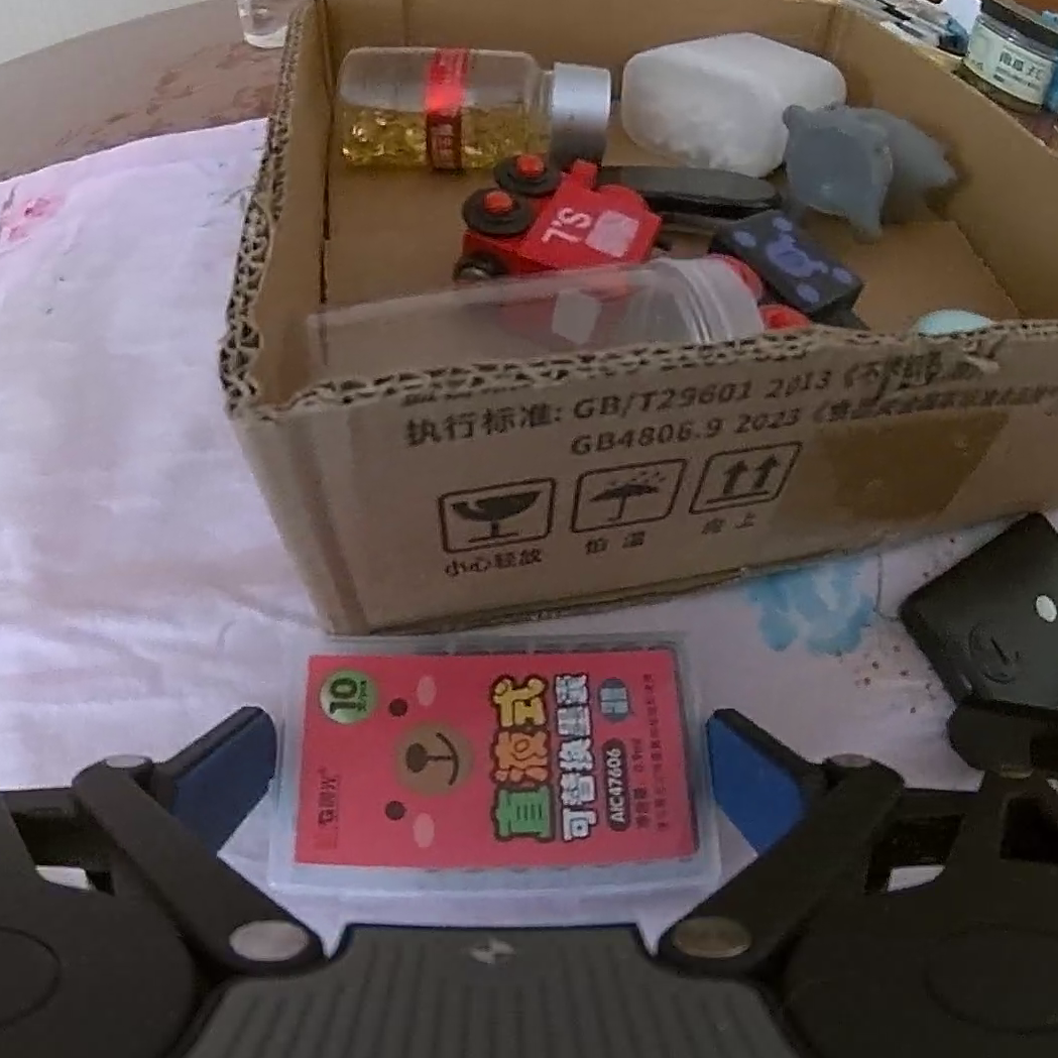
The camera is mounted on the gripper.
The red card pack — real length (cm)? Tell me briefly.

Maybe 7.9cm.

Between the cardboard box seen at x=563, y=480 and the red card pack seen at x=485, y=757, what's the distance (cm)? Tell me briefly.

Around 5.8cm.

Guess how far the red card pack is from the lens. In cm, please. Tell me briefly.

Around 14.5cm.

